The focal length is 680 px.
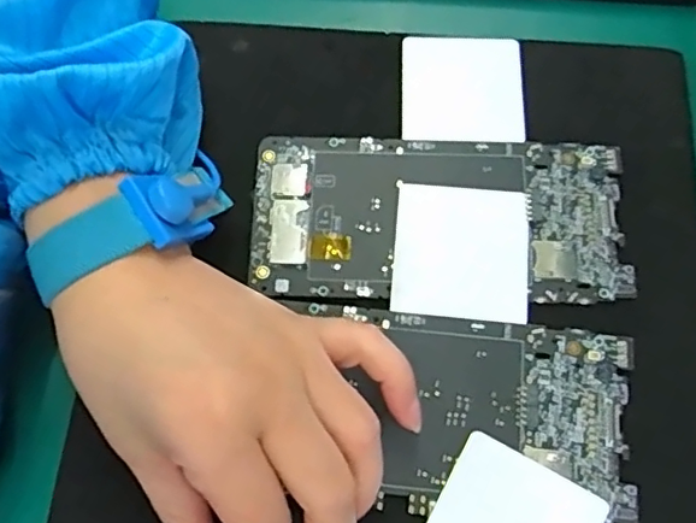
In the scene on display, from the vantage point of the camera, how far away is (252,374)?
0.21m

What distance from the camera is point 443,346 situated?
0.867ft

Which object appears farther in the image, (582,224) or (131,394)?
(582,224)

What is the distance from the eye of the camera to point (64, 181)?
23.0cm

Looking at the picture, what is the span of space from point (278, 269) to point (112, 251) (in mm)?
73

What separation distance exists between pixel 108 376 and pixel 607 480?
0.18 m

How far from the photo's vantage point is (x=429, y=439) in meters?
0.25

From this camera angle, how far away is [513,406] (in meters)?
0.26

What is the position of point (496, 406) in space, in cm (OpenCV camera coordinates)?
(5.6, 5.5, 25.8)

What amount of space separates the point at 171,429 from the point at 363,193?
0.440 feet

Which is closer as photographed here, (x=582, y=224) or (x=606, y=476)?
(x=606, y=476)

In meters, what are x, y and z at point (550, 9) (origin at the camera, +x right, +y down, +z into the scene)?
(0.102, -0.127, 0.343)

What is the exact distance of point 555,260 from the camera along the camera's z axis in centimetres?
28.0

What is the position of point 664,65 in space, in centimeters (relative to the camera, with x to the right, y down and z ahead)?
(14.8, -9.2, 32.0)

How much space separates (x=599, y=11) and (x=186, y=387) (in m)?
0.28

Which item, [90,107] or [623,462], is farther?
[623,462]

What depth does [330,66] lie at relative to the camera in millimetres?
319

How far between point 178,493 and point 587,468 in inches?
5.76

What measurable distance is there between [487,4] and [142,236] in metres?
0.22

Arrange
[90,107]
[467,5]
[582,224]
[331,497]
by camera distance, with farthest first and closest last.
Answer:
1. [467,5]
2. [582,224]
3. [90,107]
4. [331,497]

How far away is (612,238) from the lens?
28.3cm

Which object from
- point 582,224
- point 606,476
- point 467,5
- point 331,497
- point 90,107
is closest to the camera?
point 331,497

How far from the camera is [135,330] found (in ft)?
0.70
